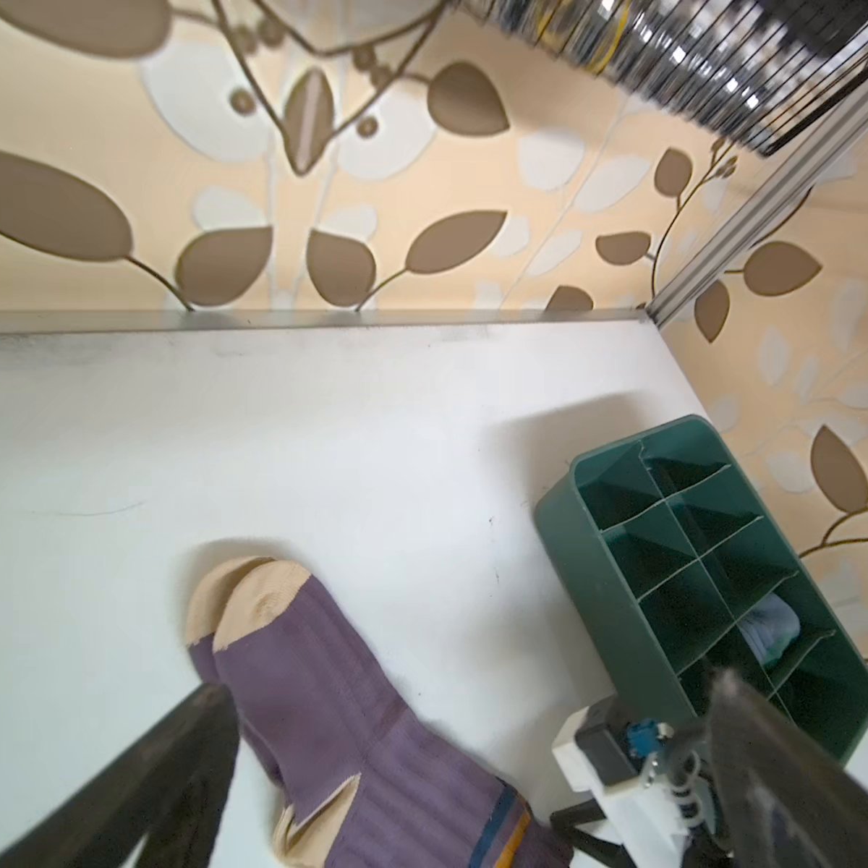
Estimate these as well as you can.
1. The green divided tray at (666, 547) — depth? Use a full sentence.
The green divided tray appears at a camera distance of 48.2 centimetres.
2. With 30 centimetres more along my pointing direction, would I still be short of the sock at (396, 803)?
nope
3. Work out how much the end effector should move sideways and vertically to point at the sock at (396, 803). Use a full sentence.
You point straight at the sock at (396, 803) after moving 5.0 centimetres to the left and 26.2 centimetres down.
